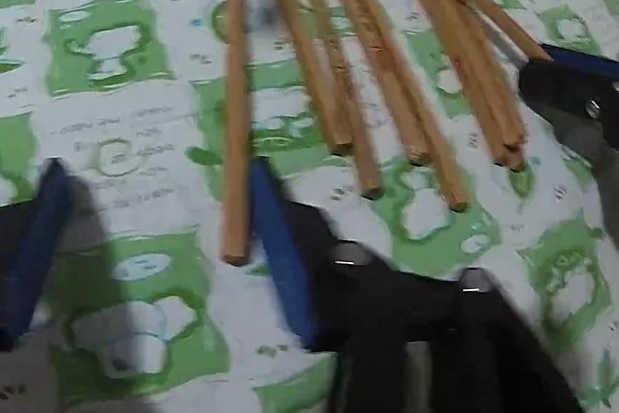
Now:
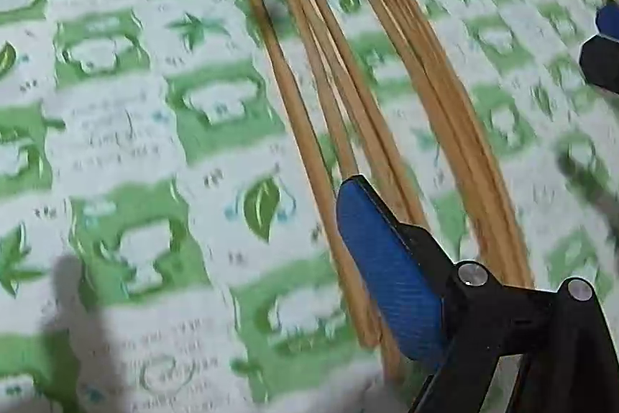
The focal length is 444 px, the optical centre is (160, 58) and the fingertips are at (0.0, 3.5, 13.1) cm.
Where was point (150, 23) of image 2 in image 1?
out of view
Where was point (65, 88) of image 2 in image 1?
out of view
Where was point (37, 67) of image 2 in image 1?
out of view
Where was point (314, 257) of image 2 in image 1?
[280, 62]
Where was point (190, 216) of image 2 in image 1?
[159, 22]
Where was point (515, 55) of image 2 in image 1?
out of view
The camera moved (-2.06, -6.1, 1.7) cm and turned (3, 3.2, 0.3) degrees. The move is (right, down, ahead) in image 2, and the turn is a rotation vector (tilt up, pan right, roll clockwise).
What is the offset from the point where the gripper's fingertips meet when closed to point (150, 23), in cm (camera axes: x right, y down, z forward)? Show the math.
Match in image 1: out of view, so can't triangulate
Depth ≈ 21.9 cm
Right of the camera = (x - centre x) × depth / focal length = (150 - 160) × 21.9 / 444 = -0.5 cm
Down from the camera = (y - centre y) × depth / focal length = (23 - 58) × 21.9 / 444 = -1.7 cm
From the fingertips = (right, down, depth) - fingertips = (-0.5, -1.7, 21.9) - (0.0, 3.5, 13.1) = (-0.5, -5.2, 8.8) cm
Between the fingers? no
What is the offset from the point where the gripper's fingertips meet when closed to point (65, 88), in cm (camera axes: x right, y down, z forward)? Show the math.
Match in image 1: out of view, so can't triangulate
Depth ≈ 18.9 cm
Right of the camera = (x - centre x) × depth / focal length = (65 - 160) × 18.9 / 444 = -4.0 cm
Down from the camera = (y - centre y) × depth / focal length = (88 - 58) × 18.9 / 444 = 1.3 cm
From the fingertips = (right, down, depth) - fingertips = (-4.0, 1.3, 18.9) - (0.0, 3.5, 13.1) = (-4.0, -2.2, 5.8) cm
Between the fingers? no
